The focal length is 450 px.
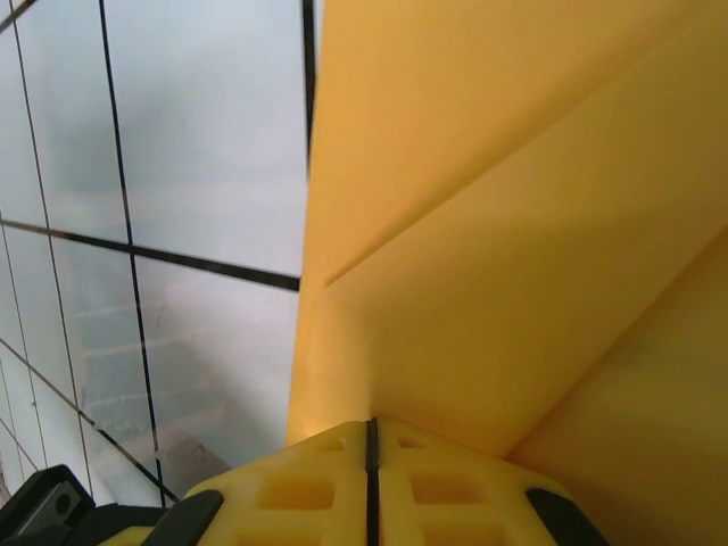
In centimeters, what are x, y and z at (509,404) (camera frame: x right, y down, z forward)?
(2.4, 2.1, 7.5)

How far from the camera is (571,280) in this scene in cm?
6.5

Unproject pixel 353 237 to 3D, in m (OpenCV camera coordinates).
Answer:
(-0.002, -0.008, 0.090)

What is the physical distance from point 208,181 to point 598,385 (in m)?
0.10

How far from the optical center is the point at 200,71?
0.12 metres

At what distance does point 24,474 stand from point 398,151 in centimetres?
49.4

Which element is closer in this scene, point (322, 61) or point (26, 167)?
point (322, 61)

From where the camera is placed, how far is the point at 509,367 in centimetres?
7.4

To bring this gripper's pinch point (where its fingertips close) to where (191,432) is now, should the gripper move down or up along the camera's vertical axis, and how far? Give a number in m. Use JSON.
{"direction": "down", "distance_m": 0.020}

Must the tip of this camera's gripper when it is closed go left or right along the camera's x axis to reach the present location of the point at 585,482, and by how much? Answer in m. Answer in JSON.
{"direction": "right", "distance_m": 0.032}

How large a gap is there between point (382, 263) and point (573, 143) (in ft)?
0.13

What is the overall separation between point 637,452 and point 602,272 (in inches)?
1.03

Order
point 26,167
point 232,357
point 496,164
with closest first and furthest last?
point 496,164, point 232,357, point 26,167

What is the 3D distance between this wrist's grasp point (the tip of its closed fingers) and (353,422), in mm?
10

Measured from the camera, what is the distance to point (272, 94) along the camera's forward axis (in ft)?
0.33

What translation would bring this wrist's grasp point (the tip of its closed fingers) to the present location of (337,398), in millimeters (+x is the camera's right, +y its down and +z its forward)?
(-8, -7, 7)

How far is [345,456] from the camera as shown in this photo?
0.239ft

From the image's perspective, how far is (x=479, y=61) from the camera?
0.222ft

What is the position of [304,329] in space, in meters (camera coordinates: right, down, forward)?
(-0.014, 0.012, 0.107)

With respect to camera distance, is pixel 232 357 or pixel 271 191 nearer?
pixel 271 191

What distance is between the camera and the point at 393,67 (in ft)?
0.25

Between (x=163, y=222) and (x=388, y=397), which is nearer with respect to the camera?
(x=388, y=397)

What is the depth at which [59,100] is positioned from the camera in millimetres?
187

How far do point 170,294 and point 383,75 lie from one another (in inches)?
4.22

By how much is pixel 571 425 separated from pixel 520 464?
1.3 centimetres

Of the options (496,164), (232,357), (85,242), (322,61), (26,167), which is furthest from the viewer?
(26,167)

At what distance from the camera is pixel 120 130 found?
0.508 feet
